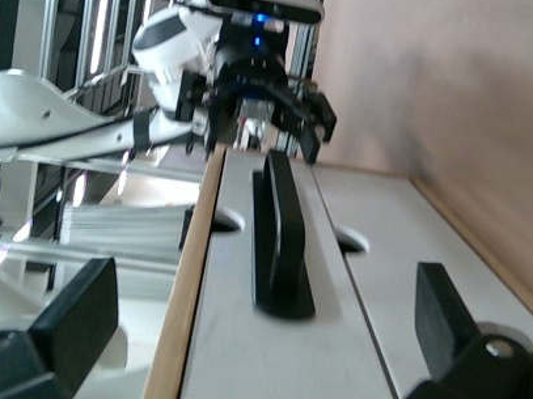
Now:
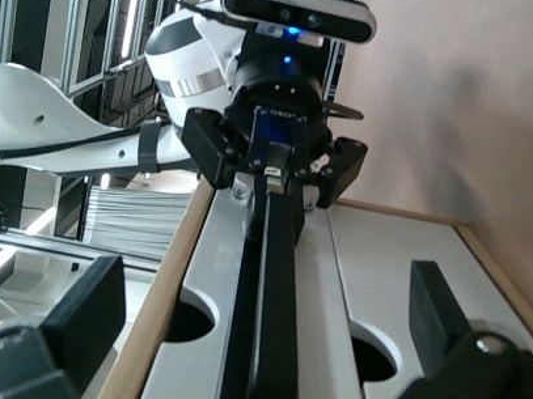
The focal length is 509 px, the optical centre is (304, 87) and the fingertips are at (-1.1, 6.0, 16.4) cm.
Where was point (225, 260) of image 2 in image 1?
[242, 192]
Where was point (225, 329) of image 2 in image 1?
[250, 230]
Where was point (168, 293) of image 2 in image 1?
[208, 210]
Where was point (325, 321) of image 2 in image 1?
[317, 231]
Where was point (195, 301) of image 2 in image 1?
[225, 219]
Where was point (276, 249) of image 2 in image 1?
[281, 176]
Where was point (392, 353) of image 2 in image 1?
[363, 245]
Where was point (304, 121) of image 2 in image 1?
[275, 86]
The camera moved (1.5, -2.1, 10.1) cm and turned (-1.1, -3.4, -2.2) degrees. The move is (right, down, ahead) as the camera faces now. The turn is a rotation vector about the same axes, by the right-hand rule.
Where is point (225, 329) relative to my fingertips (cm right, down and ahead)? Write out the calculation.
Match in image 1: (250, 230)
Lens distortion: small
With the camera's turn undone = (250, 230) rotated by (1.1, 3.4, 2.2) degrees = (275, 217)
Disparity in y = 217 - 329 = -112 px
Pixels from centre = 217 - 87 = 130 px
Depth = (focal length * move down - pixels from centre * move ahead) / disparity = (509 * (-2.1) - 130 * 10.1) / (-112) = (-1068.9 - 1313) / (-112) = -2381.9 / (-112) = 21.3 cm
Right of the camera = (x - centre x) * depth / focal length = (225 - 304) * 21.3 / 509 = -3.3 cm
Down from the camera = (y - centre y) * depth / focal length = (329 - 87) * 21.3 / 509 = 10.1 cm
From the fingertips = (right, down, depth) - fingertips = (-3.3, 10.1, 21.3) - (-1.1, 6.0, 16.4) = (-2.2, 4.1, 4.9) cm
Between the fingers? no
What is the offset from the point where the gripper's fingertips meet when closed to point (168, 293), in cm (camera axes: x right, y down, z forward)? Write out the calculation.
Match in image 1: (208, 210)
Lens distortion: small
With the camera's turn undone = (208, 210) rotated by (1.1, 3.4, 2.2) degrees = (235, 195)
Disparity in y = 195 - 293 = -98 px
Pixels from centre = 195 - 87 = 108 px
Depth = (focal length * move down - pixels from centre * move ahead) / disparity = (509 * (-2.1) - 108 * 10.1) / (-98) = (-1068.9 - 1090.8) / (-98) = -2159.7 / (-98) = 22.0 cm
Right of the camera = (x - centre x) * depth / focal length = (168 - 304) * 22.0 / 509 = -5.9 cm
Down from the camera = (y - centre y) * depth / focal length = (293 - 87) * 22.0 / 509 = 8.9 cm
From the fingertips = (right, down, depth) - fingertips = (-5.9, 8.9, 22.0) - (-1.1, 6.0, 16.4) = (-4.8, 2.9, 5.6) cm
Between the fingers? no
